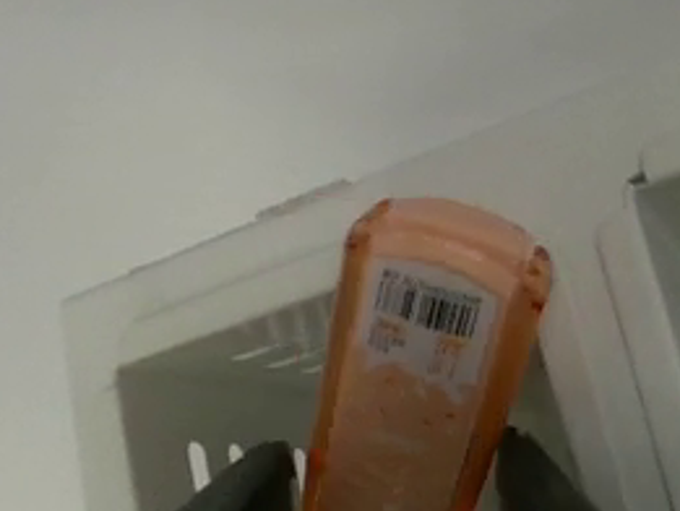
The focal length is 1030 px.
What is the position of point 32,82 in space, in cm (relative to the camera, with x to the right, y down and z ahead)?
(-11.0, -6.2, 38.7)

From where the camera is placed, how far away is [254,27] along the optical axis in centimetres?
34.5

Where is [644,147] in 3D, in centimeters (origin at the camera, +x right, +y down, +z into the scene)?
(4.3, -1.5, 14.3)

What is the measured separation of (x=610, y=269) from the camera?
0.465 ft

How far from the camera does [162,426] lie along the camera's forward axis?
0.588ft

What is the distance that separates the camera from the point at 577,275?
14.4 centimetres

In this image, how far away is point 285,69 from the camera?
1.102ft

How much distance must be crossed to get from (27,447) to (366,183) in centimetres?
23.1

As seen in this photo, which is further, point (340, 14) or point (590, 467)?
point (340, 14)

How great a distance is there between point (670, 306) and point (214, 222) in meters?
0.212

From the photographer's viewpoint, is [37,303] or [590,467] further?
[37,303]

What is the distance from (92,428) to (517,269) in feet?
0.283

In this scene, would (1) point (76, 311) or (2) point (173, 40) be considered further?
(2) point (173, 40)

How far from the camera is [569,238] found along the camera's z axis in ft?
0.479

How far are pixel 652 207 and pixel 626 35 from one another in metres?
0.149

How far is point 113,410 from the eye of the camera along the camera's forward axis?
0.586ft

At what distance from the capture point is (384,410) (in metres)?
0.135

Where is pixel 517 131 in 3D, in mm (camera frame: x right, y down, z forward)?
(27, -18, 154)

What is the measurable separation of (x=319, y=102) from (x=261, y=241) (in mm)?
161

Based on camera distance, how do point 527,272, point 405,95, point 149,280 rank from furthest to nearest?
1. point 405,95
2. point 149,280
3. point 527,272

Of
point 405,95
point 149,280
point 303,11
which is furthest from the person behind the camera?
point 303,11

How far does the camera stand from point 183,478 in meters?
0.177

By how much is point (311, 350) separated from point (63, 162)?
0.704 ft
